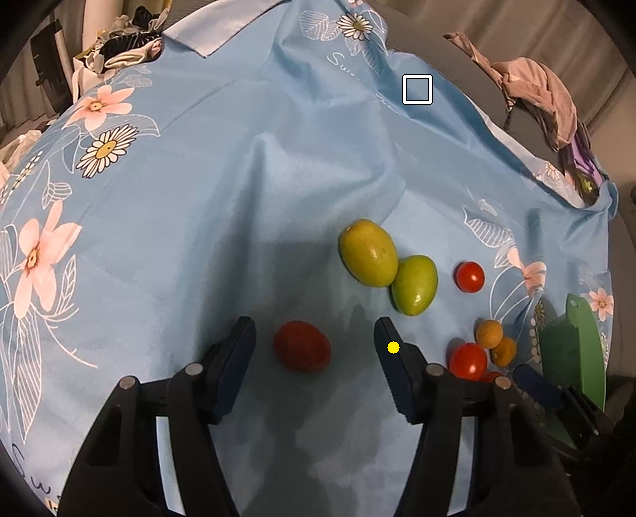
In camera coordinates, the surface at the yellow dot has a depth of 9 centimetres.
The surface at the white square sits 32 centimetres from the camera.
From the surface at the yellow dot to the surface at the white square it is 43 centimetres.
